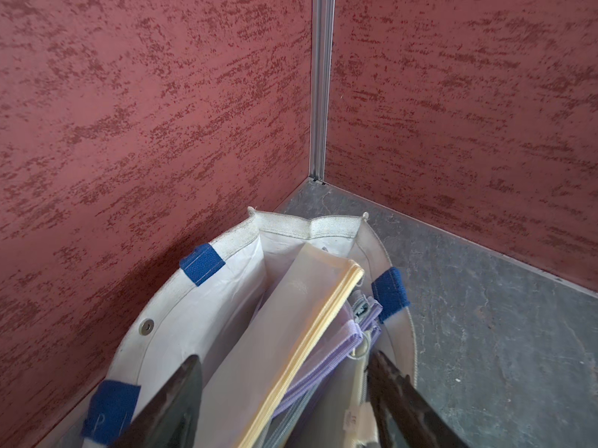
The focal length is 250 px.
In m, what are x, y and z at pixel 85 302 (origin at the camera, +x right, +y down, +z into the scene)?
(-0.288, 0.100, 0.324)

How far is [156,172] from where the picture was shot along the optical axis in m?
0.34

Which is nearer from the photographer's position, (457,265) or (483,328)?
(483,328)

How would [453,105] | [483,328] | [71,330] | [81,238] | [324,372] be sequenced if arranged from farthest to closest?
[453,105]
[483,328]
[71,330]
[81,238]
[324,372]

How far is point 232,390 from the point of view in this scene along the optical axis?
0.732 ft

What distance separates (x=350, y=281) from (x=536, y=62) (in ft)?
1.52

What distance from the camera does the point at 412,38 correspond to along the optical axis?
463 mm

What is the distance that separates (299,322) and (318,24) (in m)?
0.54

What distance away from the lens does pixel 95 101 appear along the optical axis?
250 millimetres

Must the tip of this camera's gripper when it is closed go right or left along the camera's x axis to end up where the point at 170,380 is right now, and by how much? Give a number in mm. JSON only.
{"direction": "left", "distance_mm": 35}

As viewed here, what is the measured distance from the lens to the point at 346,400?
0.20 meters

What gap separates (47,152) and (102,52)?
0.355 ft

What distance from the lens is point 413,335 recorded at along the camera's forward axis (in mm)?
216

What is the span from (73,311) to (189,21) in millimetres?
378

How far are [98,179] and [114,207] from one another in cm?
4.0

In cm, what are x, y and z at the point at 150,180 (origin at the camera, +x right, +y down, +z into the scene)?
(-20.5, -5.6, 33.5)

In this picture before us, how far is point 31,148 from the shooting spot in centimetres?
22.1

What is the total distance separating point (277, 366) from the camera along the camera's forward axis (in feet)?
0.66

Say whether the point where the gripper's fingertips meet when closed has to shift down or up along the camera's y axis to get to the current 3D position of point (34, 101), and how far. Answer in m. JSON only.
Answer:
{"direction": "up", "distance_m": 0.153}

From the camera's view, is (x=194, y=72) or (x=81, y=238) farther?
(x=194, y=72)

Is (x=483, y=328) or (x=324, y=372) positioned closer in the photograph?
(x=324, y=372)

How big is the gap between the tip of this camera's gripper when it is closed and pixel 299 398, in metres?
0.15

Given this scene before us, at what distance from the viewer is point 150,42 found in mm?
272

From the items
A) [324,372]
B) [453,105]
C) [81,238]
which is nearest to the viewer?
[324,372]

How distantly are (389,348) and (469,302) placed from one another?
13.36 inches

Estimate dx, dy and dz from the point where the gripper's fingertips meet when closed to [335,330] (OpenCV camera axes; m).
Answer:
(0.033, 0.029, 0.105)

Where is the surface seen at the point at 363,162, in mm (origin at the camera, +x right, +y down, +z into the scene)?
(168, -151, 674)
